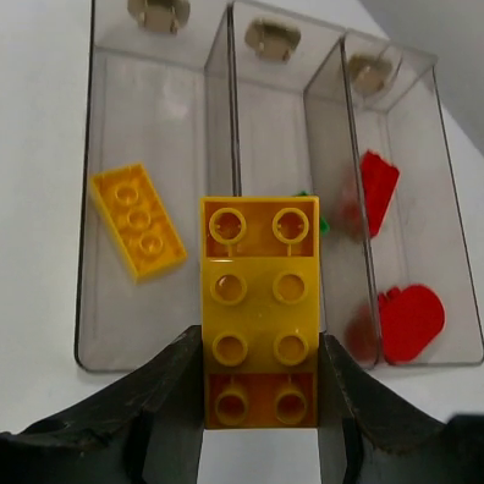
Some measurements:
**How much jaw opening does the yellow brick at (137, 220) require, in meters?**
0.035 meters.

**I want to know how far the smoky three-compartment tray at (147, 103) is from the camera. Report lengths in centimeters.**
31.7 centimeters.

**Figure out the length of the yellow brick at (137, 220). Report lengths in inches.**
2.6 inches.

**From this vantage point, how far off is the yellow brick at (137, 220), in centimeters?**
27.2 centimeters.

